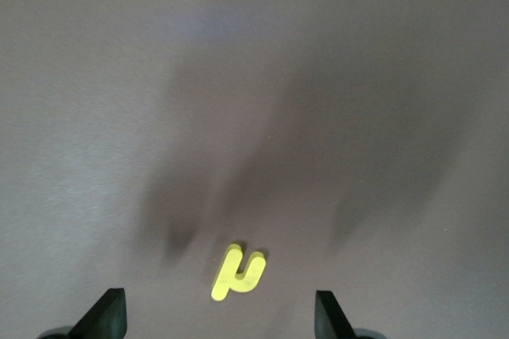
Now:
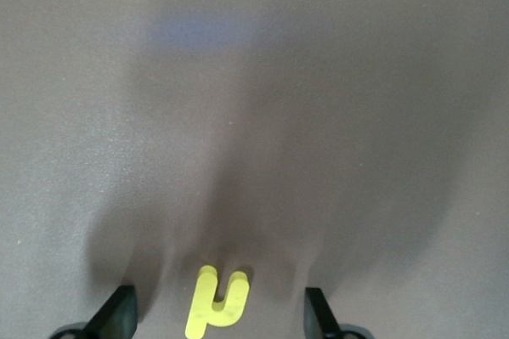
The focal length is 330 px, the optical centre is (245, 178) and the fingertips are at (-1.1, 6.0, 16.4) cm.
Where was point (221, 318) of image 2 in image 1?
[240, 285]
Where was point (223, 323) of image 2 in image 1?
[241, 289]
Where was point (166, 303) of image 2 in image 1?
[198, 270]
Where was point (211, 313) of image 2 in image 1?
[233, 280]
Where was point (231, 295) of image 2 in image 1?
[251, 268]
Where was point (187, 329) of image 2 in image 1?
[213, 290]
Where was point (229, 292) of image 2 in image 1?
[249, 266]
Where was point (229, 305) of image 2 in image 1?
[248, 276]
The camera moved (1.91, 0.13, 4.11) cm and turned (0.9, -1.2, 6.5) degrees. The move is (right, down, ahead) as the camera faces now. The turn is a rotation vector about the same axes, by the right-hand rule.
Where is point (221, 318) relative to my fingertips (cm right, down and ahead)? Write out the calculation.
Same point in image 1: (240, 285)
Lens distortion: small
With the camera's turn undone = (240, 285) rotated by (-0.9, 1.2, -6.5) degrees = (259, 290)
Parallax in x = 259 - 221 = 38 px
Pixels from centre = 259 - 245 = 14 px
Depth = (focal length × move right - pixels from centre × move ahead) / parallax = (330 × 1.91 - 14 × 4.11) / 38 = (630.3 - 57.54) / 38 = 572.76 / 38 = 15.1 cm
Right of the camera = (x - centre x) × depth / focal length = (221 - 245) × 15.1 / 330 = -1.1 cm
Down from the camera = (y - centre y) × depth / focal length = (318 - 178) × 15.1 / 330 = 6.4 cm
From the fingertips = (right, down, depth) - fingertips = (-1.1, 6.4, 15.1) - (-1.1, 6.0, 16.4) = (0.0, 0.4, -1.3) cm
If I closed now, would that point be between the fingertips? yes
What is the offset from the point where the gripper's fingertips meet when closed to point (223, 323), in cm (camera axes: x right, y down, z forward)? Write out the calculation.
Same point in image 1: (241, 289)
Lens distortion: small
With the camera's turn undone = (241, 289) rotated by (-0.9, 1.2, -6.5) degrees = (261, 294)
Parallax in x = 261 - 223 = 38 px
Pixels from centre = 261 - 245 = 16 px
Depth = (focal length × move right - pixels from centre × move ahead) / parallax = (330 × 1.91 - 16 × 4.11) / 38 = (630.3 - 65.76) / 38 = 564.54 / 38 = 14.9 cm
Right of the camera = (x - centre x) × depth / focal length = (223 - 245) × 14.9 / 330 = -1.0 cm
Down from the camera = (y - centre y) × depth / focal length = (323 - 178) × 14.9 / 330 = 6.5 cm
From the fingertips = (right, down, depth) - fingertips = (-1.0, 6.5, 14.9) - (-1.1, 6.0, 16.4) = (0.1, 0.5, -1.5) cm
If I closed now, would that point be between the fingertips? yes
